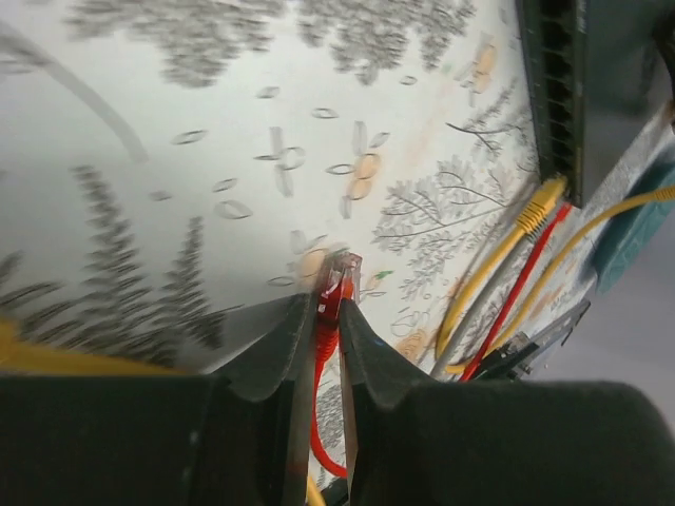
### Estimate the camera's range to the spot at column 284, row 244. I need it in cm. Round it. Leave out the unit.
13

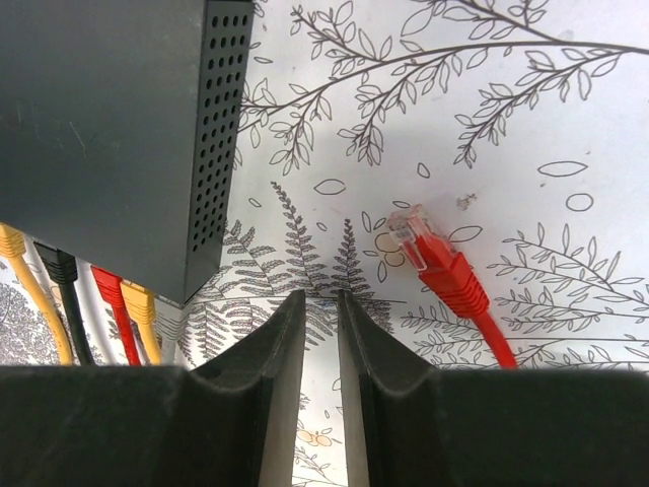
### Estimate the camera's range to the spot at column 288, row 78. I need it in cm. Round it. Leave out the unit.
12

